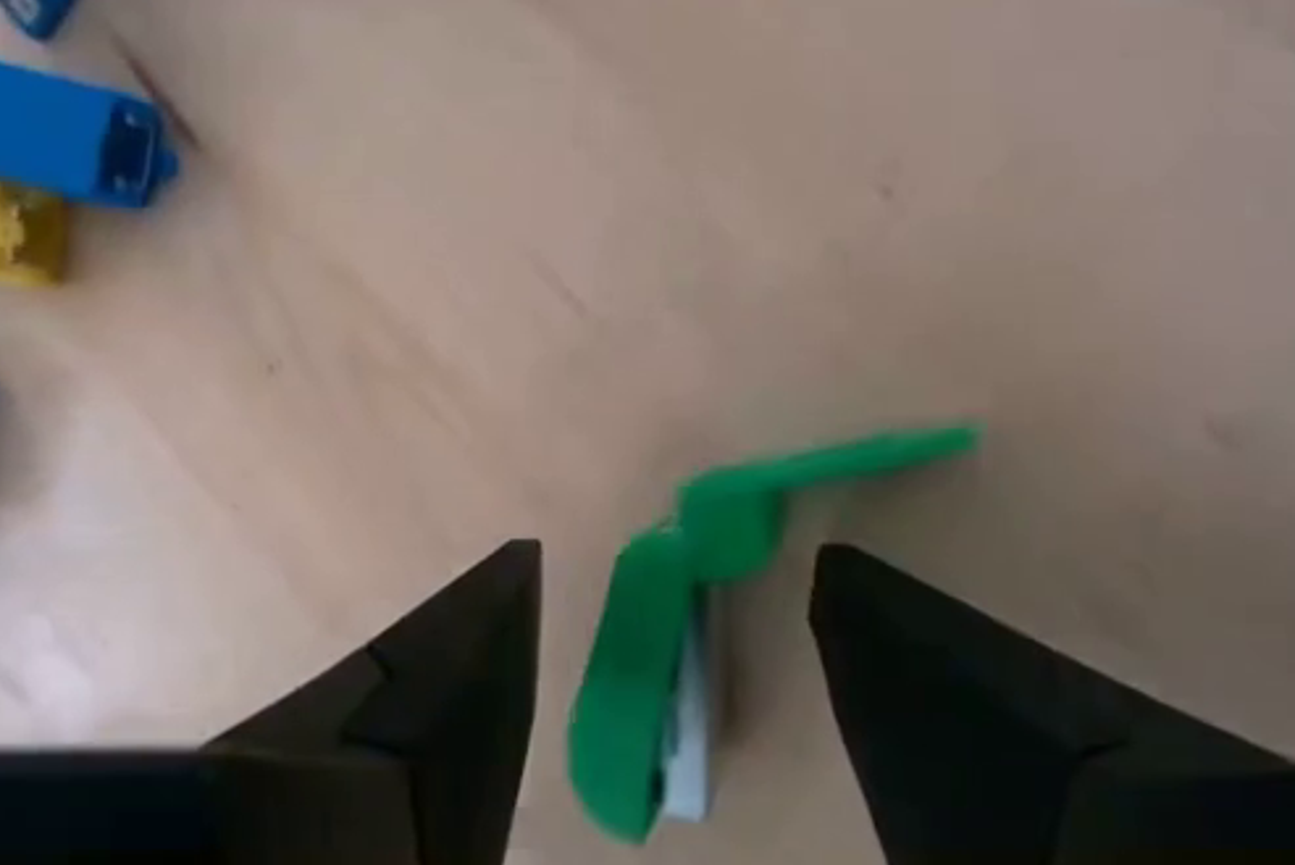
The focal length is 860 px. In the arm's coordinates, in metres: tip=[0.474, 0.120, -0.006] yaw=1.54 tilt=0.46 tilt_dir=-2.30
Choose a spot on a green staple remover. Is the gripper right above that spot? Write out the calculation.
Green staple remover: at (700, 621)
Where the gripper would land: (695, 586)
Error right in the picture ≈ 0.001 m
Error up in the picture ≈ -0.005 m
Picture right, in the arm's axes = (cos(yaw), sin(yaw)) = (cos(1.54), sin(1.54)) = (0.031, 1.000)
Picture up, in the arm's axes = (-sin(yaw), cos(yaw)) = (-1.000, 0.031)
Move = error right · picture right + error up · picture up = 0.001 · (0.031, 1.000) + (-0.005) · (-1.000, 0.031) = (0.005, 0.001) m
Goal = tip + move = (0.474, 0.120) + (0.005, 0.001) = (0.479, 0.121) m
Length of the move = √(0.005² + 0.001²) = 0.005 m
Lined up (within 0.02 m)? 0.005 < 0.02, so yes
